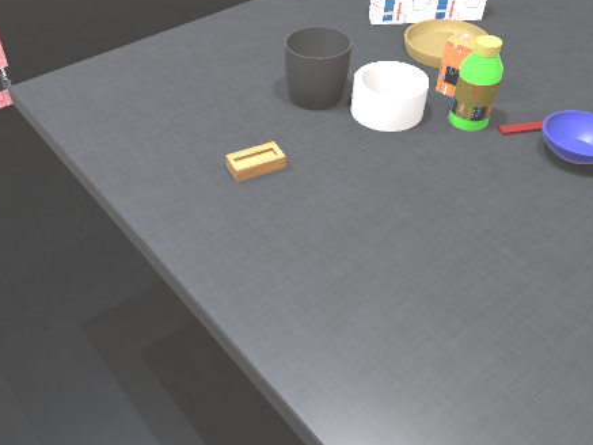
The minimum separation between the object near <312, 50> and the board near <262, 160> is 4.0 inches.
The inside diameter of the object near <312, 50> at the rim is 3.3 inches.
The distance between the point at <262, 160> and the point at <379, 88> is 9.1 inches.
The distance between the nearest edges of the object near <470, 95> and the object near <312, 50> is 5.5 inches.
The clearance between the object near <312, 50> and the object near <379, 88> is 0.4 inches.
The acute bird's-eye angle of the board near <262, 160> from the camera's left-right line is 27 deg.
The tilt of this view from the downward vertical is 46 deg.
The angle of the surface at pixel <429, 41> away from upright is 90 deg.
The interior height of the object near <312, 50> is 3.0 inches.
